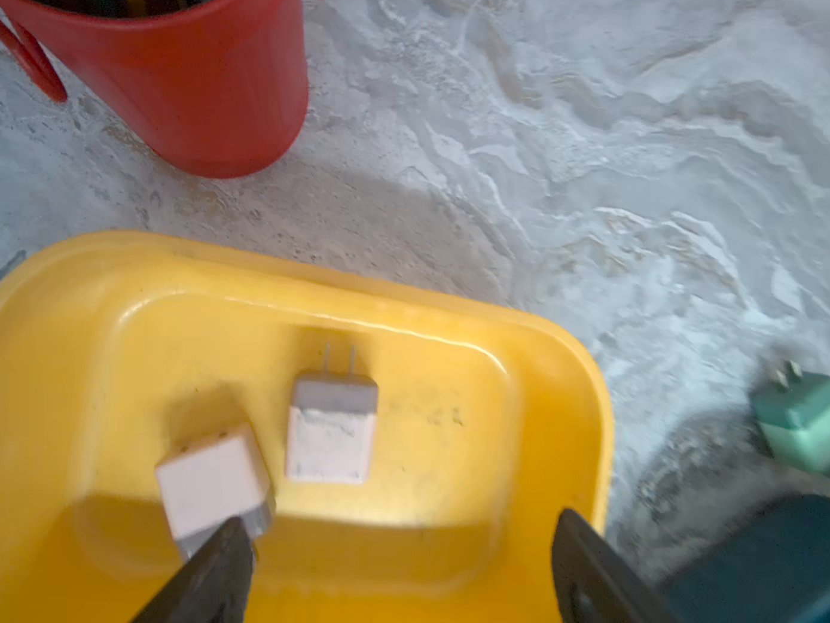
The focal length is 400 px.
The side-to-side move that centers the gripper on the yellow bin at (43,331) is 14.0 centimeters left.
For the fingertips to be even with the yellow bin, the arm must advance 7.1 centimeters.
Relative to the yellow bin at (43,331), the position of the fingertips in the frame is lower.
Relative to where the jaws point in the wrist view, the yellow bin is 0.7 centimeters up.
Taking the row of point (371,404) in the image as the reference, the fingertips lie below it.
